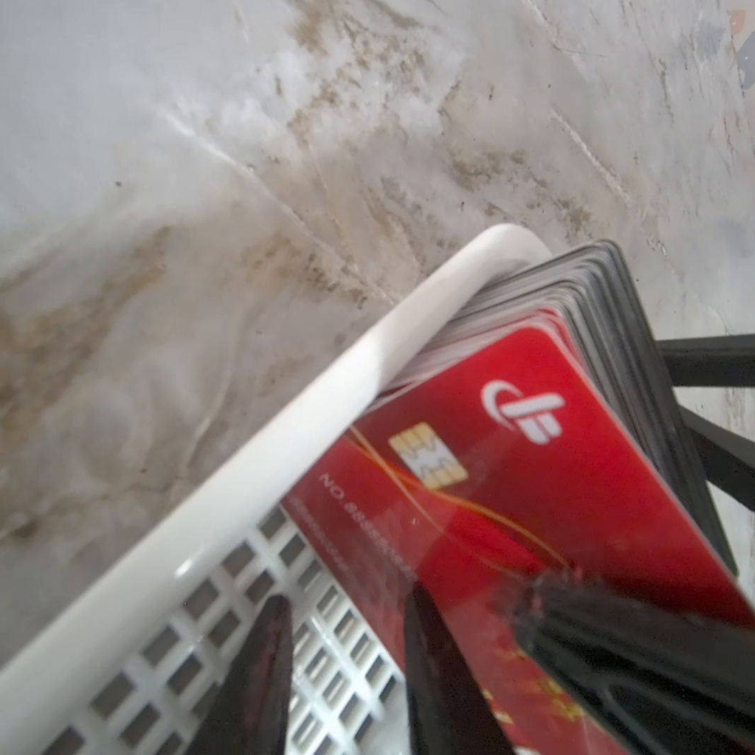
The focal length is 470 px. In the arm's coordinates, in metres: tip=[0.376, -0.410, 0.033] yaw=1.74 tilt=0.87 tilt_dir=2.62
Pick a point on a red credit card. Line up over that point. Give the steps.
Red credit card: pixel (480, 506)
Going straight down, the gripper lands at: (317, 603)
Offset right in the picture: about 0.000 m
Offset up in the picture: about 0.023 m
Picture right, in the arm's axes = (cos(yaw), sin(yaw)) = (cos(1.74), sin(1.74)) = (-0.168, 0.986)
Picture up, in the arm's axes = (-sin(yaw), cos(yaw)) = (-0.986, -0.168)
Move = offset right * picture right + offset up * picture up = 0.000 * (-0.168, 0.986) + 0.023 * (-0.986, -0.168) = (-0.023, -0.004) m
Target = tip + move = (0.376, -0.410) + (-0.023, -0.004) = (0.353, -0.414) m
Distance to move = sqrt((-0.023)^2 + (-0.004)^2) = 0.023 m
Lined up already (within 0.02 m)? 0.023 >= 0.02, so no
